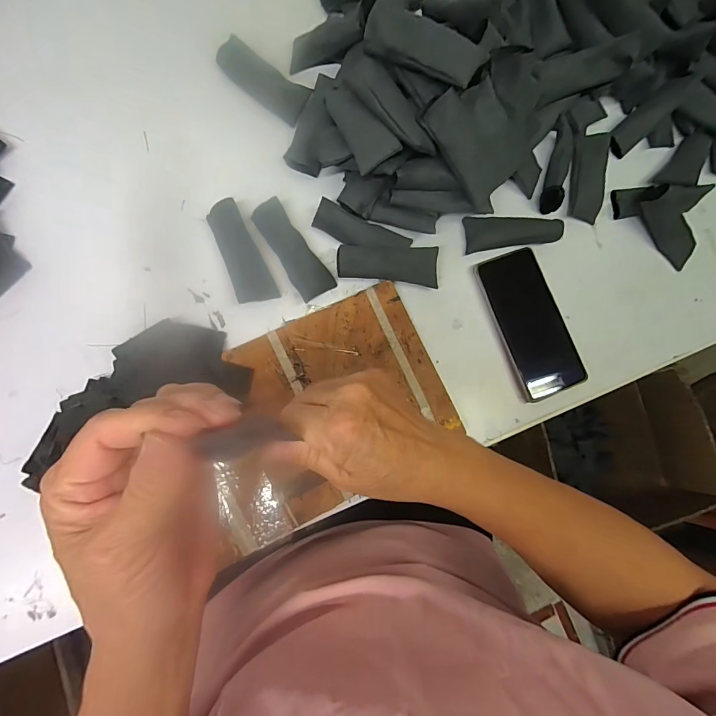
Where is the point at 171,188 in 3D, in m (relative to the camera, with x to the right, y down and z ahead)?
(-0.190, -0.173, 0.389)

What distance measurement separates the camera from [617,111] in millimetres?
478

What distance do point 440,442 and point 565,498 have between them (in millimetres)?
97

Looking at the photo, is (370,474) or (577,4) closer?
(370,474)

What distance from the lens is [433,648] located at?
0.791 ft

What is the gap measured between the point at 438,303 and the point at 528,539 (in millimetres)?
246

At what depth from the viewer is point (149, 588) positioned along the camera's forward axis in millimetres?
149

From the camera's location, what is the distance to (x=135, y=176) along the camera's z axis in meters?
0.388

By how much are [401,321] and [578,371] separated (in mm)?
204

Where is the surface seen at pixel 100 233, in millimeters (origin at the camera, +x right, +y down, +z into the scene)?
(-254, -123, 376)

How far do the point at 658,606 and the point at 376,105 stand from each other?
42.7 cm

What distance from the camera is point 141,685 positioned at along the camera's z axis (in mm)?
172

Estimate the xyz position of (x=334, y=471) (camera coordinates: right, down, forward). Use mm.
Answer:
(-13, 64, 214)

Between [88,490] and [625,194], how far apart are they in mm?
568

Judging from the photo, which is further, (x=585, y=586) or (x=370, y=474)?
(x=585, y=586)

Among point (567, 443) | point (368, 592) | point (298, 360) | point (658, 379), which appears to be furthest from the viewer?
point (567, 443)

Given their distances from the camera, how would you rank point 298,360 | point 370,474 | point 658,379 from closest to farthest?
point 370,474 < point 298,360 < point 658,379

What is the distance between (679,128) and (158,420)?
672 millimetres

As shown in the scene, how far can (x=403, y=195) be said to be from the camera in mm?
385

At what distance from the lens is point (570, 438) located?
3.043ft

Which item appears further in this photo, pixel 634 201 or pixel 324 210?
pixel 634 201

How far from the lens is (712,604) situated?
22.5cm

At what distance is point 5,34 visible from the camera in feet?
1.286
